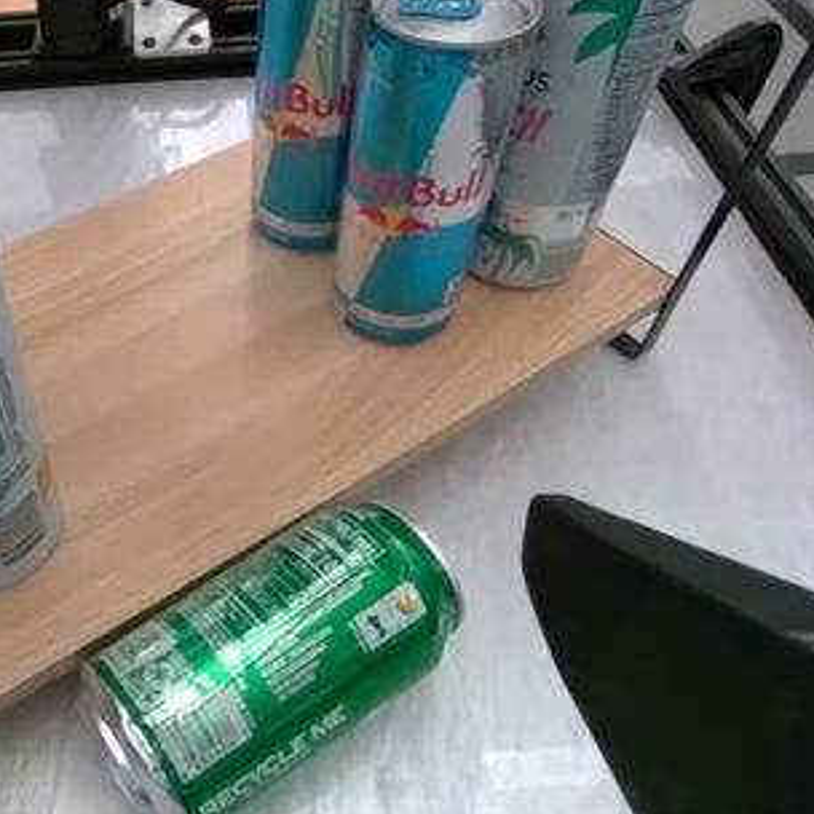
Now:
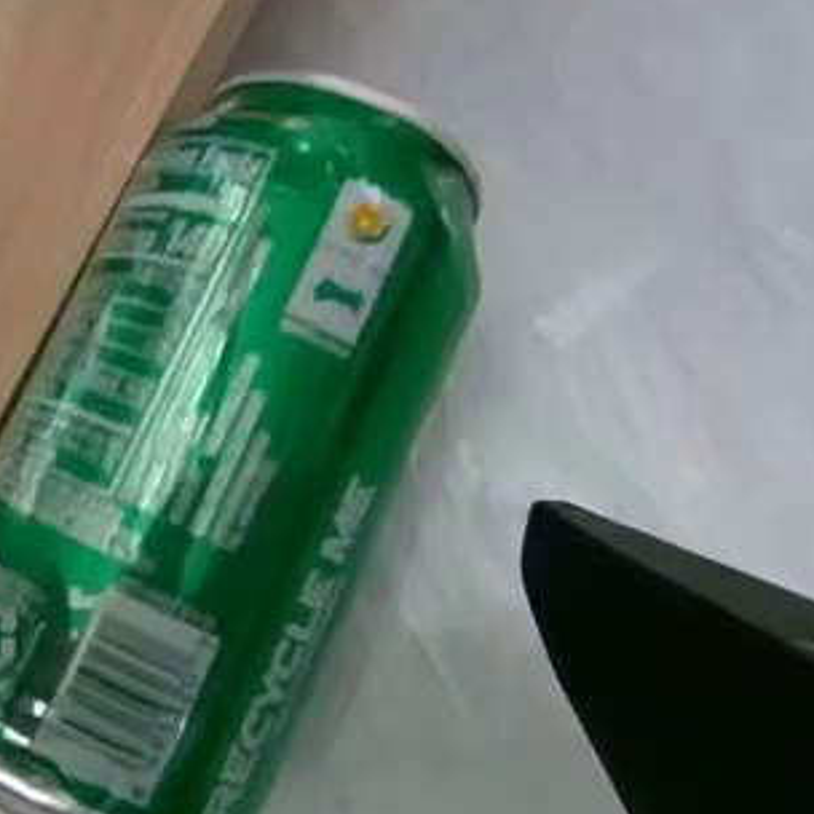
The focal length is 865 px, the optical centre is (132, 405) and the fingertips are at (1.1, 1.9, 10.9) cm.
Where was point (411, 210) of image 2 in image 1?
[426, 609]
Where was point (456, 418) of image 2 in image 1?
[394, 718]
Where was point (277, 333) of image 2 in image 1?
[345, 625]
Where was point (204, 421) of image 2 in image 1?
[295, 641]
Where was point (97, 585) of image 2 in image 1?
[217, 680]
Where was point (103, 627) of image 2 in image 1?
[211, 700]
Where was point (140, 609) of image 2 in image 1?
[230, 701]
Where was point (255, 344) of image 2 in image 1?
[334, 623]
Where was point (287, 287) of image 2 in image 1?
[359, 609]
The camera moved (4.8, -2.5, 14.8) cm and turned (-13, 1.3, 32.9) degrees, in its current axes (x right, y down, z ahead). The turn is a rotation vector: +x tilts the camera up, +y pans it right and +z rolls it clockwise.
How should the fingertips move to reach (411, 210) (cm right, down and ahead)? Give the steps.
Same point in image 1: (426, 609)
Lens distortion: small
Without the rotation = (426, 609) rotated by (13, -1.3, -32.9) degrees = (412, 236)
Disparity in y = 236 - 210 = 26 px
Pixels from centre = 236 - 405 = -169 px
Depth = (focal length · move down - pixels from centre · move ahead) / disparity = (865 · (-2.5) - (-169) · 14.8) / 26 = (-2162.5 - (-2501.2)) / 26 = 338.7 / 26 = 13.0 cm
Right of the camera = (x - centre x) · depth / focal length = (411 - 132) · 13.0 / 865 = 4.2 cm
Down from the camera = (y - centre y) · depth / focal length = (210 - 405) · 13.0 / 865 = -2.9 cm
From the fingertips = (right, down, depth) - fingertips = (4.2, -2.9, 13.0) - (1.1, 1.9, 10.9) = (3.1, -4.8, 2.1) cm
If I closed now, would that point be between the fingertips? no
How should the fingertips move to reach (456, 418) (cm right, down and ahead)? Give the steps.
Same point in image 1: (394, 718)
Lens distortion: small
Without the rotation = (394, 718) rotated by (13, -1.3, -32.9) degrees = (434, 343)
Disparity in y = 343 - 418 = -75 px
Pixels from centre = 343 - 405 = -62 px
Depth = (focal length · move down - pixels from centre · move ahead) / disparity = (865 · (-2.5) - (-62) · 14.8) / (-75) = (-2162.5 - (-917.6)) / (-75) = -1244.9 / (-75) = 16.6 cm
Right of the camera = (x - centre x) · depth / focal length = (456 - 132) · 16.6 / 865 = 6.2 cm
Down from the camera = (y - centre y) · depth / focal length = (418 - 405) · 16.6 / 865 = 0.2 cm
From the fingertips = (right, down, depth) - fingertips = (6.2, 0.2, 16.6) - (1.1, 1.9, 10.9) = (5.1, -1.7, 5.7) cm
If I closed now, would that point be between the fingertips? no
